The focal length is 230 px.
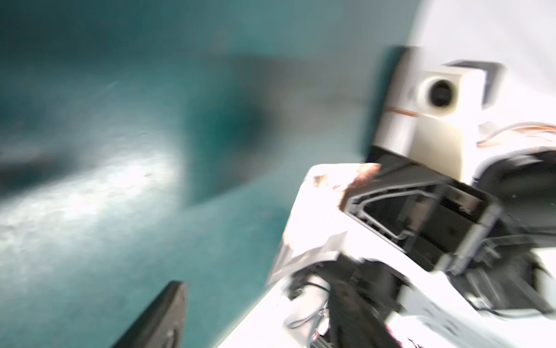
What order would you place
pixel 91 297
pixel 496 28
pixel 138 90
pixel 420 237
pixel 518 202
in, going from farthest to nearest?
pixel 496 28
pixel 518 202
pixel 420 237
pixel 91 297
pixel 138 90

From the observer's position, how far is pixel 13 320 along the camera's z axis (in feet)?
0.327

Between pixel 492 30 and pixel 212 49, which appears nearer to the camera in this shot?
pixel 212 49

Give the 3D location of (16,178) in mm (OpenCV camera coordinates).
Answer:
(-103, 2, 82)

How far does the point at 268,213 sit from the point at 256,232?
23mm

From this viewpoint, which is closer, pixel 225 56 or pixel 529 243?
pixel 225 56

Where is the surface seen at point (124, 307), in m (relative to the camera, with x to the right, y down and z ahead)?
(-0.102, 0.082, 0.148)

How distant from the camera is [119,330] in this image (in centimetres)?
15.3

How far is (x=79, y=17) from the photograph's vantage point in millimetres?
80

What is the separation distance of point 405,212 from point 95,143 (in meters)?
0.213

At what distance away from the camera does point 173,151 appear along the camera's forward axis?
13.5 cm

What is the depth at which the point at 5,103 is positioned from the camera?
7.3 cm

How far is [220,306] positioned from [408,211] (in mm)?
205

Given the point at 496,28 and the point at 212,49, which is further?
the point at 496,28

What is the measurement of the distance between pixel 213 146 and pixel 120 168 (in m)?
0.060

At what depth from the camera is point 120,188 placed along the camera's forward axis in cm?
11.7

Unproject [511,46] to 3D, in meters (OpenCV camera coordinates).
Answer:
(0.435, -0.224, 0.466)

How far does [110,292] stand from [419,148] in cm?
25.2

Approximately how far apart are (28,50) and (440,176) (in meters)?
0.246

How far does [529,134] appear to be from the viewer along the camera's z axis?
416 millimetres

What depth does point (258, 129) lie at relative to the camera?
192 mm

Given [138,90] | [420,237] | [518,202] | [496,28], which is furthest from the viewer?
[496,28]

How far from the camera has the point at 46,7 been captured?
72mm
